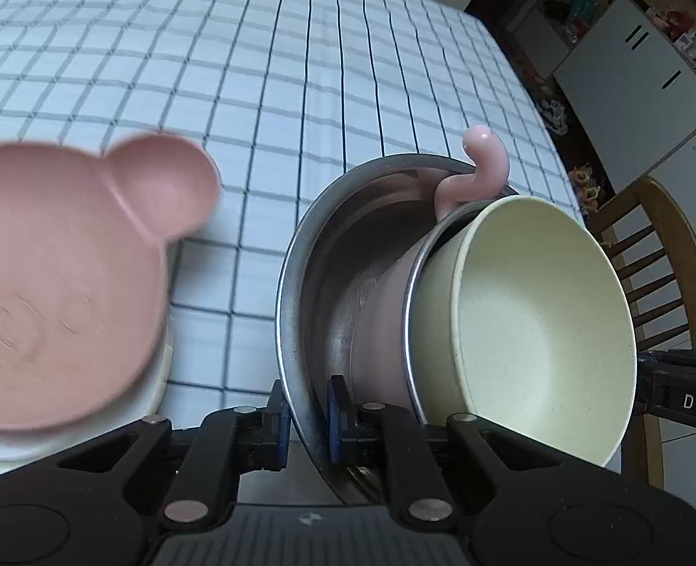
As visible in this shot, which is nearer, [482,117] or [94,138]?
[94,138]

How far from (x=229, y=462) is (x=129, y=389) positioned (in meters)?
0.13

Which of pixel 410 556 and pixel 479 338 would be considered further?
pixel 479 338

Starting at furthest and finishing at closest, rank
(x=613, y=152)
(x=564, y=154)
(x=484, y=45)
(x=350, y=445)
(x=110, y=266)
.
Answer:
1. (x=564, y=154)
2. (x=613, y=152)
3. (x=484, y=45)
4. (x=110, y=266)
5. (x=350, y=445)

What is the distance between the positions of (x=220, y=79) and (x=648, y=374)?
1.346 feet

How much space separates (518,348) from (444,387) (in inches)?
3.24

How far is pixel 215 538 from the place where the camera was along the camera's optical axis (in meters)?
0.05

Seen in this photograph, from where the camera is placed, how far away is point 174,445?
0.08m

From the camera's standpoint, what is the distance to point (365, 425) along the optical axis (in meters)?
0.10

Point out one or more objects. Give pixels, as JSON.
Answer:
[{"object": "steel bowl", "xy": [314, 273]}]

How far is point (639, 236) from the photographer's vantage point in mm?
717

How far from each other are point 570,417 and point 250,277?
0.20 meters

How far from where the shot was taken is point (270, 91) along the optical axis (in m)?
0.34

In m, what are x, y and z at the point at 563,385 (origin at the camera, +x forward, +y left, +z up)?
(0.173, -0.102, -0.047)

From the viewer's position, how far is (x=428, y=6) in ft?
1.89

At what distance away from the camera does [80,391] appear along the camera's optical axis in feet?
0.54

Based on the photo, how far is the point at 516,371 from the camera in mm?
176

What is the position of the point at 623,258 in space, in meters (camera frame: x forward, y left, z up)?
(1.735, -1.373, 0.122)
